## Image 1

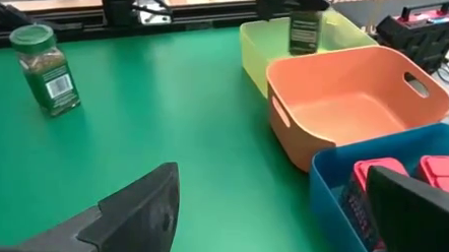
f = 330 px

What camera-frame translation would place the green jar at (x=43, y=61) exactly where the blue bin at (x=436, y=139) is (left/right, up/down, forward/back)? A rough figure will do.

463 mm to the right, 92 mm down and 3 mm back

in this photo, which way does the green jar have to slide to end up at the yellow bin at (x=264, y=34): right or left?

right

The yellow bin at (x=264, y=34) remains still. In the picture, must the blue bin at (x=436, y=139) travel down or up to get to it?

up

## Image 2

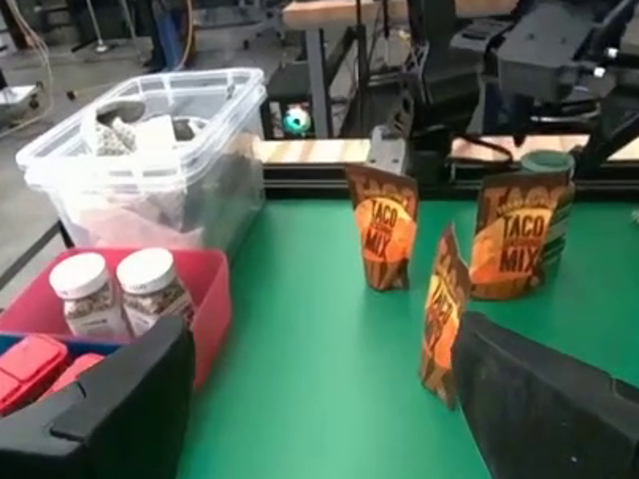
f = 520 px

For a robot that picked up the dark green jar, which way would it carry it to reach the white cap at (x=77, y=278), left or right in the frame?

left

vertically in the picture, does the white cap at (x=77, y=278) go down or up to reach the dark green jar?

up

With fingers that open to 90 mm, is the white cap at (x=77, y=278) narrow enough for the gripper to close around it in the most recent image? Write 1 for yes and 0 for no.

1

